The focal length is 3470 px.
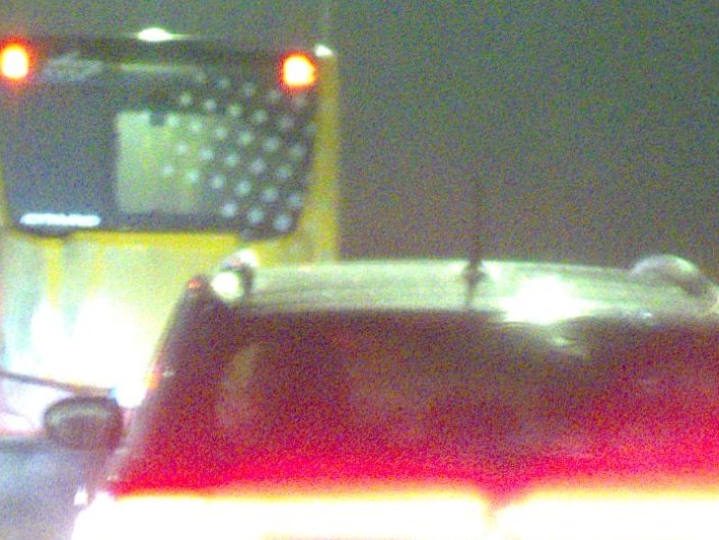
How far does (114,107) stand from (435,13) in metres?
16.4

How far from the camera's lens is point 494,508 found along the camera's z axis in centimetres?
631

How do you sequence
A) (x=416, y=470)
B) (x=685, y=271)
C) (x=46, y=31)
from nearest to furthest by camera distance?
(x=416, y=470)
(x=685, y=271)
(x=46, y=31)

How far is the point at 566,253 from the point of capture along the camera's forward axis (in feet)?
21.1

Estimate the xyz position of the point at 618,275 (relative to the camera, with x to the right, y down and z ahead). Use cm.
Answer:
(51, 1, 679)

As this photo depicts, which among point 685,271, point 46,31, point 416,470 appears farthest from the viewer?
point 46,31

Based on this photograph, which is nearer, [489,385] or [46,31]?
[489,385]

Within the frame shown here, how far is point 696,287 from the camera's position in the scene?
6.71m

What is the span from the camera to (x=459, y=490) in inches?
250

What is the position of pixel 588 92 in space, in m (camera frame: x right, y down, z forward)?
(0.41, -0.32, 6.29)

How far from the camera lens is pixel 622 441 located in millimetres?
6425

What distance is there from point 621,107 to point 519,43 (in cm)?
24

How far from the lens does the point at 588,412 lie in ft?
20.8

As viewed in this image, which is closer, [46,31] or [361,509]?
[361,509]

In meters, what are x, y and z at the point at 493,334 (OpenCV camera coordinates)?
(0.25, 0.12, 6.55)

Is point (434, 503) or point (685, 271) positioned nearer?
point (434, 503)

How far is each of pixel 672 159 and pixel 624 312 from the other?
0.34m

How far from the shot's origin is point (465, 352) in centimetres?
640

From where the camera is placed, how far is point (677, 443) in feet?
20.8

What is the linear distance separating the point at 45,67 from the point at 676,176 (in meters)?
16.4

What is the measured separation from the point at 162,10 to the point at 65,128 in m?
0.99

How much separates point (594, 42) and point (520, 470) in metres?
0.80

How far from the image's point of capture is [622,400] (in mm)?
6373
